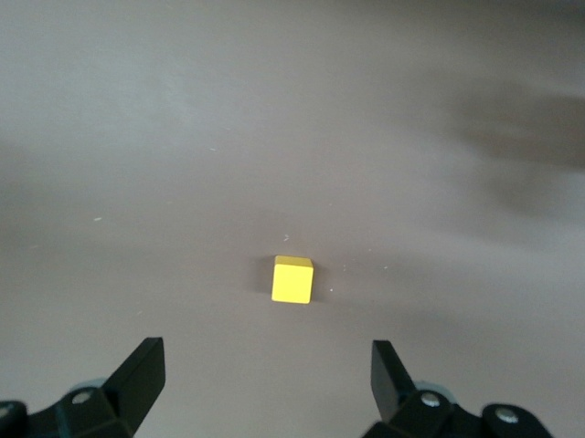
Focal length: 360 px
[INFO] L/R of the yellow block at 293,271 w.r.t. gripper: right
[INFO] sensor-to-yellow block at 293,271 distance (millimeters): 452
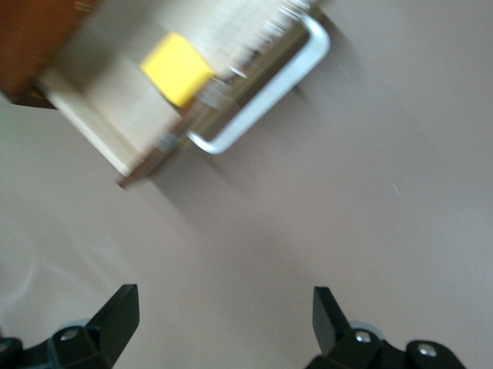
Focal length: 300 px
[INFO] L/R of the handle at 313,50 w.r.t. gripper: right
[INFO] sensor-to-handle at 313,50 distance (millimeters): 290
